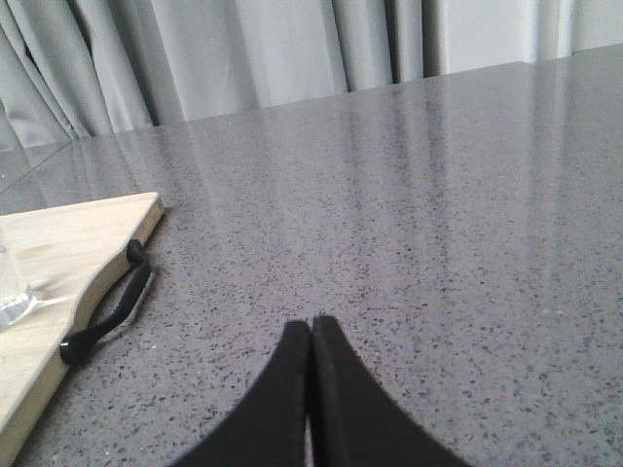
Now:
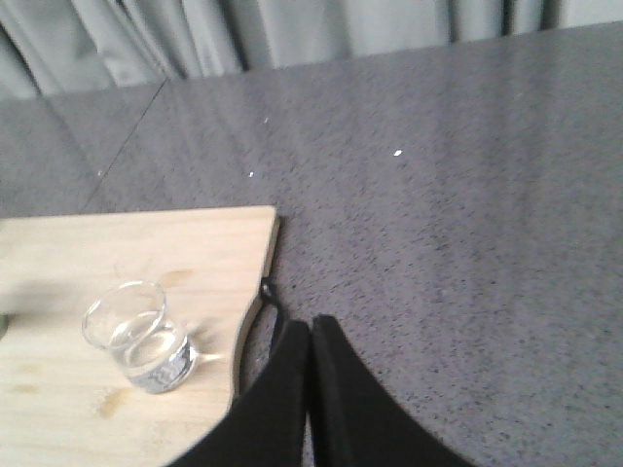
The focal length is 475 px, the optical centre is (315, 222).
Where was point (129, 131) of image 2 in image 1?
[25, 173]
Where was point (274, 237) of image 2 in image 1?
[155, 216]
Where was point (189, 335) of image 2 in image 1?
[34, 289]
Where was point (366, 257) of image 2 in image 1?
[251, 222]
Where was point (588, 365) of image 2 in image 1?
[466, 264]
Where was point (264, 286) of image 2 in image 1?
[133, 248]
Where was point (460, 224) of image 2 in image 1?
[346, 190]
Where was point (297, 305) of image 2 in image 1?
[170, 264]
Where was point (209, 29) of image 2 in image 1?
[119, 87]
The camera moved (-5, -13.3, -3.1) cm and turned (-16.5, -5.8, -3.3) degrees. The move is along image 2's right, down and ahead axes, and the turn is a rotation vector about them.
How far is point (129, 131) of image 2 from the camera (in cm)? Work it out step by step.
Match in image 1: (25, 173)
Lens distortion: small
With the camera's turn undone = (25, 173) rotated by (16.5, 5.8, 3.3) degrees = (75, 17)
Disparity in y = 17 - 131 = -114 px
Pixels from centre = 17 - 222 = -205 px
Depth = (focal length · move down - pixels from centre · move ahead) / disparity = (475 · (-13.3) - (-205) · (-3.1)) / (-114) = (-6317.5 - 635.5) / (-114) = -6953 / (-114) = 61.0 cm
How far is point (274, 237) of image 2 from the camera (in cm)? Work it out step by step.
Match in image 1: (155, 216)
Lens distortion: small
With the camera's turn undone = (155, 216) rotated by (16.5, 5.8, 3.3) degrees = (205, 69)
Disparity in y = 69 - 237 = -168 px
Pixels from centre = 69 - 222 = -153 px
Depth = (focal length · move down - pixels from centre · move ahead) / disparity = (475 · (-13.3) - (-153) · (-3.1)) / (-168) = (-6317.5 - 474.3) / (-168) = -6791.8 / (-168) = 40.4 cm
